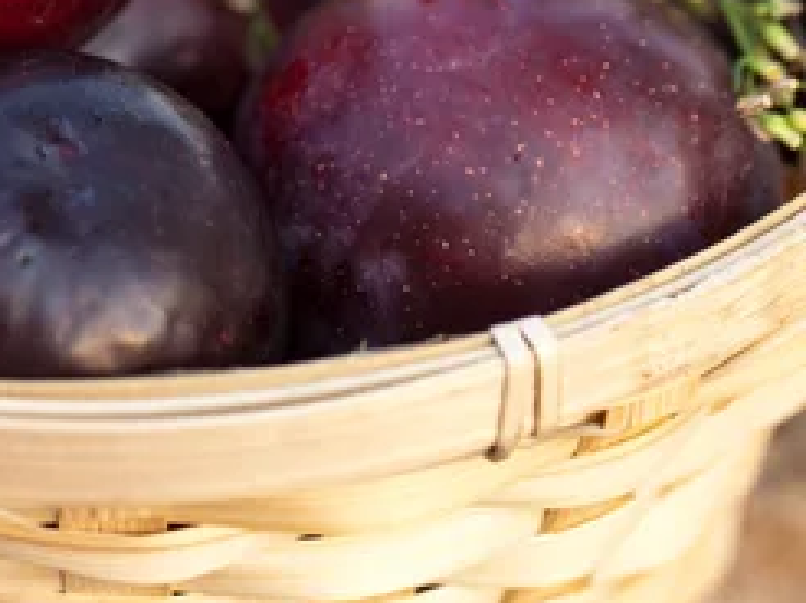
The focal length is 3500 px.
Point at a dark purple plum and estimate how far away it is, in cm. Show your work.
Location: (489, 152)
Edges: (260, 178), (738, 119)
Span in the image = √((738 − 260)² + (178 − 119)²) = 482 px
Actual span ≈ 4.6 cm
Depth = focal length × actual span ÷ span in the image = 3500 × 4.6 ÷ 482 = 33.4 cm
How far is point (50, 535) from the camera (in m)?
0.31
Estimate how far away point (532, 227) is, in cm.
32.8
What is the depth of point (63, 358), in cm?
30.9
